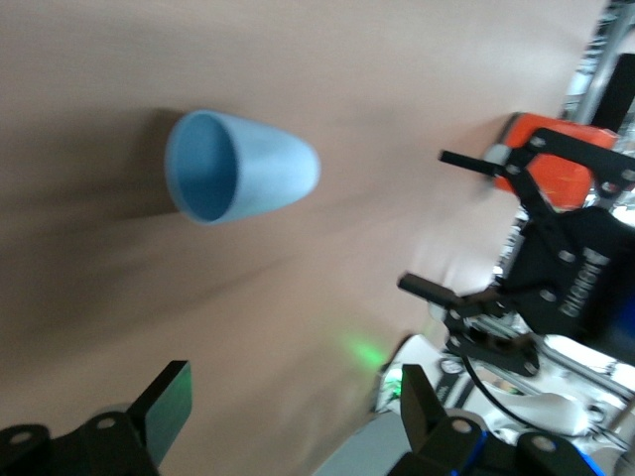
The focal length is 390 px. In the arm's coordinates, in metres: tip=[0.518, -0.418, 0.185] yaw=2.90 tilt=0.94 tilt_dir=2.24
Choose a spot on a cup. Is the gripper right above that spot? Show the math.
Cup: pixel (250, 178)
Spot straight below the gripper: (111, 235)
Error right in the picture ≈ 0.067 m
Error up in the picture ≈ 0.042 m
Picture right, in the arm's axes = (cos(yaw), sin(yaw)) = (cos(2.90), sin(2.90)) = (-0.971, 0.239)
Picture up, in the arm's axes = (-sin(yaw), cos(yaw)) = (-0.239, -0.971)
Move = error right × picture right + error up × picture up = 0.067 × (-0.971, 0.239) + 0.042 × (-0.239, -0.971) = (-0.075, -0.025) m
New position = tip + move = (0.518, -0.418) + (-0.075, -0.025) = (0.443, -0.443) m
Length of the move = √((-0.075)² + (-0.025)²) = 0.079 m
Lined up (within 0.02 m)? 0.079 ≥ 0.02, so no
